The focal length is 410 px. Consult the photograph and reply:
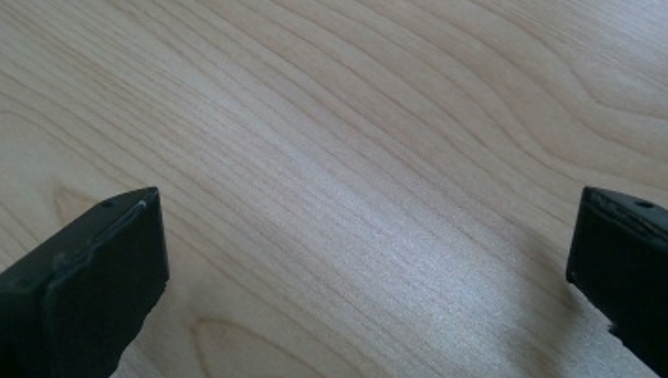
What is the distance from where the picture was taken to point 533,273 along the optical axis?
0.103m

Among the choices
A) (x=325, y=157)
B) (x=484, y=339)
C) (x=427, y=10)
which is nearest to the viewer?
(x=484, y=339)

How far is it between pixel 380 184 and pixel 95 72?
0.101 meters

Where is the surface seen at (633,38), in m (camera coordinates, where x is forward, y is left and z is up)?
(0.131, -0.097, 0.049)

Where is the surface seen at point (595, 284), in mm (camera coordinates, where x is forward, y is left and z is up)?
(79, -50, -18)

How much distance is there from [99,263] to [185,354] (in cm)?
4.4

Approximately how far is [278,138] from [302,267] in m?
0.039

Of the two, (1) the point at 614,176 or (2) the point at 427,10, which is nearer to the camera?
(1) the point at 614,176

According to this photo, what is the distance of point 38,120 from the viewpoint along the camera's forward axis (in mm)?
126

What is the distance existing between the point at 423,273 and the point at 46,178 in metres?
0.110

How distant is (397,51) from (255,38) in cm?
4.8

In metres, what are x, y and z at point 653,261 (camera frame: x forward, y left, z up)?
(0.064, -0.050, -0.011)

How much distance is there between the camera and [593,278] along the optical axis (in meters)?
0.080

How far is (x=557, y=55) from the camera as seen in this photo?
12.9cm

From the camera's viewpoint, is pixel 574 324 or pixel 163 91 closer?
pixel 574 324

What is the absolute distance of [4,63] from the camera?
0.446ft

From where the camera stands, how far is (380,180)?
114mm

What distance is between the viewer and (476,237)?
107 millimetres

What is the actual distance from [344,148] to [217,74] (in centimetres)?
4.9

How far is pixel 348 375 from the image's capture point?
0.312 ft

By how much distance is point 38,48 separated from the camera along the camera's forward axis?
138 millimetres

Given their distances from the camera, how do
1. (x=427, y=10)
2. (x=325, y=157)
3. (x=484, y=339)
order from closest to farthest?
(x=484, y=339) < (x=325, y=157) < (x=427, y=10)

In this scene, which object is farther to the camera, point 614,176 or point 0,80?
point 0,80
